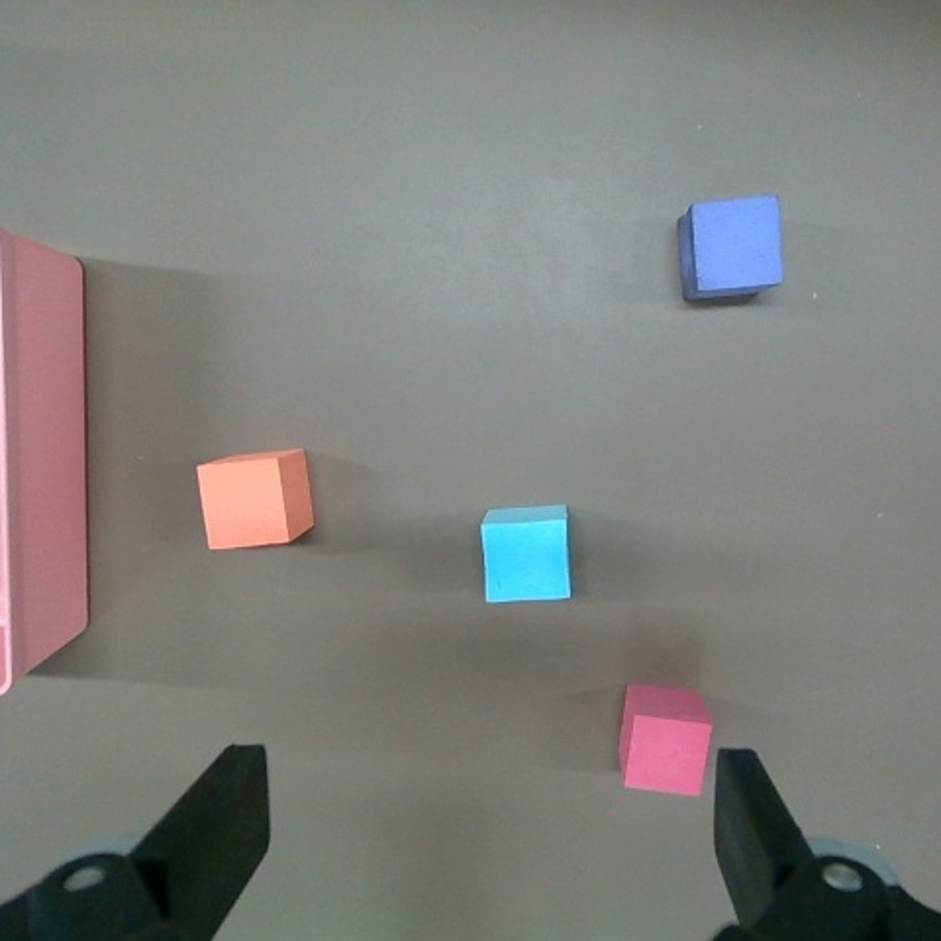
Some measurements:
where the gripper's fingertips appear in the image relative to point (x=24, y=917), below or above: above
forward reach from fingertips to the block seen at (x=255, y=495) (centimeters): 38.2
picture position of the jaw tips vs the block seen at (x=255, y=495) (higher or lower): lower
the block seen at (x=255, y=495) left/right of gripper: left
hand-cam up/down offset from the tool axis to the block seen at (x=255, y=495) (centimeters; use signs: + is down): -1.7
